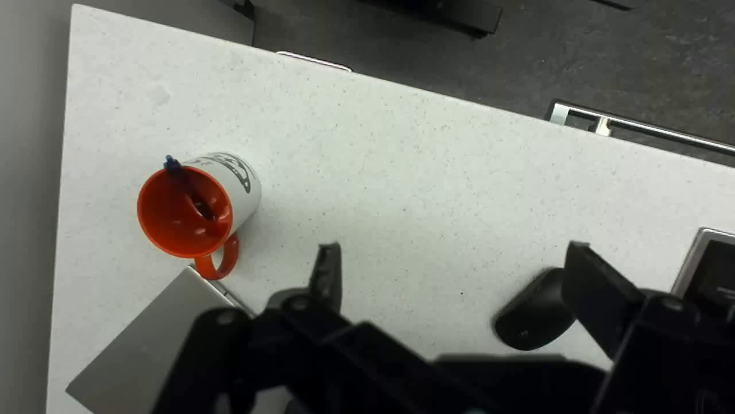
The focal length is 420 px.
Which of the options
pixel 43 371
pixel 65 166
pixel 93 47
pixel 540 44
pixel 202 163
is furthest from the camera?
pixel 540 44

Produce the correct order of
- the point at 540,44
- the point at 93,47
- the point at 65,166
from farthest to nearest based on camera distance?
the point at 540,44 → the point at 65,166 → the point at 93,47

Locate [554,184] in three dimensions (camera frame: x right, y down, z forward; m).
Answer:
(0.197, -0.026, 0.449)

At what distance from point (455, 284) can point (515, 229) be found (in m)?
0.09

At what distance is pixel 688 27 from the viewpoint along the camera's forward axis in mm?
1198

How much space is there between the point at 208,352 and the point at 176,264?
42.4 centimetres

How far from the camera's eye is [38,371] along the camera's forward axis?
56.6cm

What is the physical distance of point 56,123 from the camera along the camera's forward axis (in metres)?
0.51

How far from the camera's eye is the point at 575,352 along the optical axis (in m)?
0.50

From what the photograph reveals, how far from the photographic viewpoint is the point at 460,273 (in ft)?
1.56

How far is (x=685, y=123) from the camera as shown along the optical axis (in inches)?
49.65

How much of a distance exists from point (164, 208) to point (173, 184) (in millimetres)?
25

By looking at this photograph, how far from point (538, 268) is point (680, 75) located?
1136 mm

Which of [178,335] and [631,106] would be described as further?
[631,106]

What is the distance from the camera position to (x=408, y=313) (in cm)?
48.9

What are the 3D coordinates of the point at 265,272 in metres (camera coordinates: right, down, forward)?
(-0.118, 0.072, 0.478)

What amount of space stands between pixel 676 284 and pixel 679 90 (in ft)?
3.42

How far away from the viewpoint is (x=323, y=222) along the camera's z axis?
1.518 feet

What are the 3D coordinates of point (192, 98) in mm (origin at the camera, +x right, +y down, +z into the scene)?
(-181, -113, 431)

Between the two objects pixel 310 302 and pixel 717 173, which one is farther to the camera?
pixel 717 173

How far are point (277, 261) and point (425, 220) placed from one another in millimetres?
172

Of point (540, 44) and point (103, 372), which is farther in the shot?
point (540, 44)

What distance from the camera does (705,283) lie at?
0.47 m
